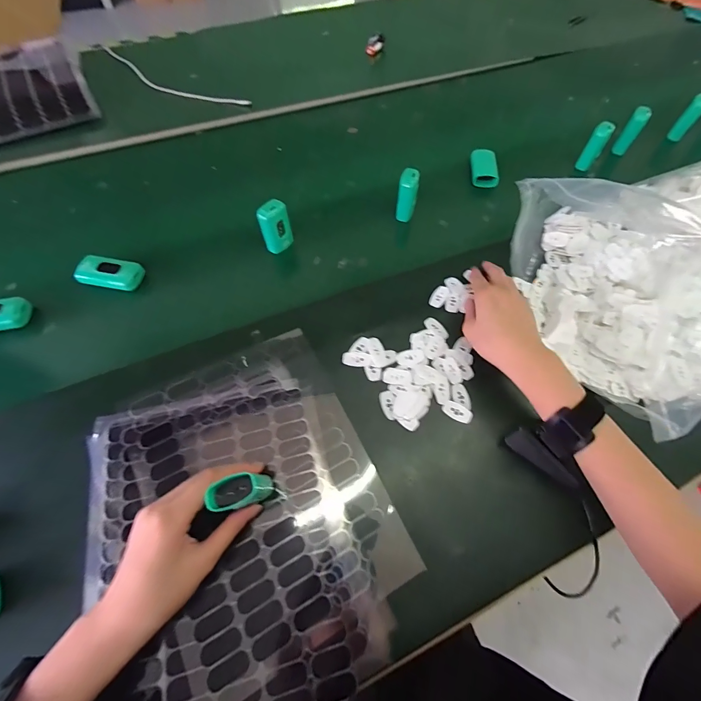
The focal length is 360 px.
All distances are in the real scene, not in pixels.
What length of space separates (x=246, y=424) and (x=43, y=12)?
3.860ft

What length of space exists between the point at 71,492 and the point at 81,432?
0.054 meters

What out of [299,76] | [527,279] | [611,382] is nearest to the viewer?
[611,382]

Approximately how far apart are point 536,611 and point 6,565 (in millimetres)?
944

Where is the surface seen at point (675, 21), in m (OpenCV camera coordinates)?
(0.782, -0.794, 0.764)

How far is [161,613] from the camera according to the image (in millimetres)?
284

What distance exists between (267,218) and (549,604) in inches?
38.01

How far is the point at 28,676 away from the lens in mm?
274

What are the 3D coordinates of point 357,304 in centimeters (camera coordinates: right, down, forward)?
(1.1, -5.7, 43.7)

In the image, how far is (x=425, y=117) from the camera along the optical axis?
63.0 centimetres

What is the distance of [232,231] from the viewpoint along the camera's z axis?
1.722 ft

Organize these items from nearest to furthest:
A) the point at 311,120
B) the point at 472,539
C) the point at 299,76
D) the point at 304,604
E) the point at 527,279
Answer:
the point at 304,604, the point at 472,539, the point at 527,279, the point at 311,120, the point at 299,76

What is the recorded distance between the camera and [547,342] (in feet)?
1.317

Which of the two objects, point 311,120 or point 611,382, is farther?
point 311,120

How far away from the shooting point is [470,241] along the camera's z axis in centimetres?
55.1

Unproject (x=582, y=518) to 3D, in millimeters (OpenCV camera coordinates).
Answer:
(221, 158, 338)

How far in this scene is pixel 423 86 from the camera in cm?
65.1

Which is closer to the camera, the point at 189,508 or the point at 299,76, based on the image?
the point at 189,508

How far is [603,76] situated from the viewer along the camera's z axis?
654 mm

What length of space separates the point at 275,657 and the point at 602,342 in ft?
1.385

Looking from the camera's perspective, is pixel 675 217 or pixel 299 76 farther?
pixel 299 76

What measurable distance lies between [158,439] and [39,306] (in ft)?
0.801

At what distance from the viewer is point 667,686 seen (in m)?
0.241
